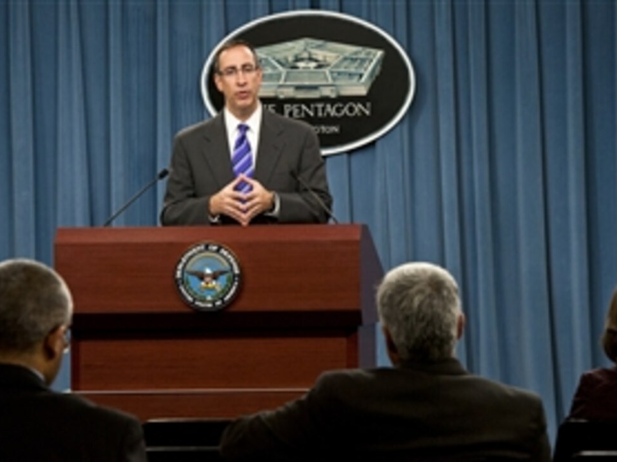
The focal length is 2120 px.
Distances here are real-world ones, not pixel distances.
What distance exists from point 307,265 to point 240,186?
109 centimetres

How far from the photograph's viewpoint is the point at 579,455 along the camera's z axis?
13.9 feet

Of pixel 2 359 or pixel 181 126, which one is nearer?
pixel 2 359

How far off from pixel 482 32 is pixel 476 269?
125 cm

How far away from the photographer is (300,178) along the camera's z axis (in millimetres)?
7422

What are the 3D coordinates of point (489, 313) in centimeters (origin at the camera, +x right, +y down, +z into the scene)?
(95, 43, 1104)

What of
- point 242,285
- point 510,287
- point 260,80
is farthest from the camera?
point 510,287

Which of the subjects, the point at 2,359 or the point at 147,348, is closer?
the point at 2,359

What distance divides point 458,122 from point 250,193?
4.63 m

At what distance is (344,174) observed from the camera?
11.2 meters

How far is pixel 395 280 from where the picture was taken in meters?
4.37

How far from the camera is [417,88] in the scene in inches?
442

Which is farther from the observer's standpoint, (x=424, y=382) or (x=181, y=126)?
(x=181, y=126)

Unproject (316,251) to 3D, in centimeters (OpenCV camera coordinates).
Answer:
(2, 6, 606)

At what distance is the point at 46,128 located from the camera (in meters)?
11.6

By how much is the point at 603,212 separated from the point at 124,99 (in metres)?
2.64

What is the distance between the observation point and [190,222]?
692 cm

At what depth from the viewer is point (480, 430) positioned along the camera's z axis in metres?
4.14

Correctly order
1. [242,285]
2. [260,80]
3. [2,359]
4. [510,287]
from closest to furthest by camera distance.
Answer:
1. [2,359]
2. [242,285]
3. [260,80]
4. [510,287]

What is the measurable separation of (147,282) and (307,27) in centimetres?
547

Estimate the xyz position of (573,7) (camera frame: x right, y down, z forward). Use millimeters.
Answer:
(1400, -1181, 11159)

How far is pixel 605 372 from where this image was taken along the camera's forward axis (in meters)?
5.47

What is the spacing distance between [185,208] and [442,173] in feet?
14.0
